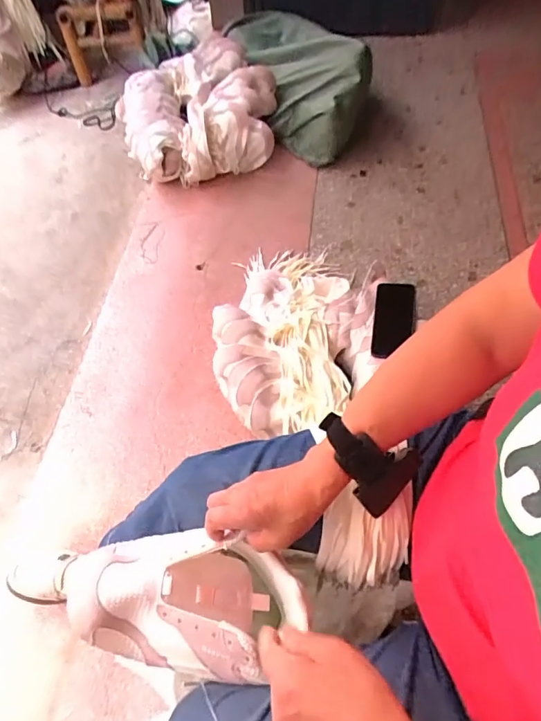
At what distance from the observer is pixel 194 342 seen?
1.06 m

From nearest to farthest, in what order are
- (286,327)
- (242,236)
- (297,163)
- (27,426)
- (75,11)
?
(286,327) → (27,426) → (242,236) → (297,163) → (75,11)

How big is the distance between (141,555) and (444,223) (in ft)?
3.88

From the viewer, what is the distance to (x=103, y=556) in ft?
1.47

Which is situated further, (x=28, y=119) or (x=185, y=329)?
(x=28, y=119)

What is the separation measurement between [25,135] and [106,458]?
1.39 meters

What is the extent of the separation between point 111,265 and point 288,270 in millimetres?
490

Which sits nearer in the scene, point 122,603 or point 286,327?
point 122,603

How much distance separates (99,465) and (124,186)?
0.93 m

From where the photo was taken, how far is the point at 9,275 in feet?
4.10

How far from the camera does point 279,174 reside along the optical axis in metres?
1.38

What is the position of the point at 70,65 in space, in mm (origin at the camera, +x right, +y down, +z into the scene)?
(-777, -1145, 1710)

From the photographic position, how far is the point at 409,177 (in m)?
1.34

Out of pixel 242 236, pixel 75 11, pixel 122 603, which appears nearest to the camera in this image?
pixel 122 603

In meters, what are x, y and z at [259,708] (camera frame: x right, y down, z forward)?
(-0.010, 0.297, 0.376)

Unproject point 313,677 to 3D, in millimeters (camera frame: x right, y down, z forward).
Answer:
(27, 200, 278)

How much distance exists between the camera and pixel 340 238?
123.1 centimetres

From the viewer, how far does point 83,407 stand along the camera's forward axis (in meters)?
0.99

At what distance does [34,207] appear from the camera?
1423 millimetres

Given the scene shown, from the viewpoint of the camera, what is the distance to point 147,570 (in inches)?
17.02

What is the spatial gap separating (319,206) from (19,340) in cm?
89.2

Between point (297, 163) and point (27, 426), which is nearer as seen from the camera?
point (27, 426)

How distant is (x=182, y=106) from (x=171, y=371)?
918mm
